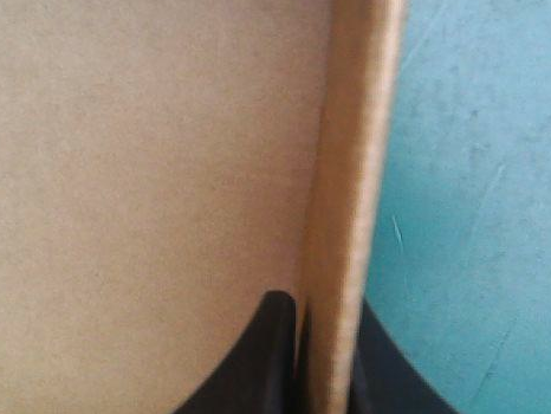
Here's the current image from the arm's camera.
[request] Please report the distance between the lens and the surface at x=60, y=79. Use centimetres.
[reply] 17 centimetres
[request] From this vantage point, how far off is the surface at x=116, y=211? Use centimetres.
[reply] 18 centimetres
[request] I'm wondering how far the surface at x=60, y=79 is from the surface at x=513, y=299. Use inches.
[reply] 6 inches
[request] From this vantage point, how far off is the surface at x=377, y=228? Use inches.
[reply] 7 inches
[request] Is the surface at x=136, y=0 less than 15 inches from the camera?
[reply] yes
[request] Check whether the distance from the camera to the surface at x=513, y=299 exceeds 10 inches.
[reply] no
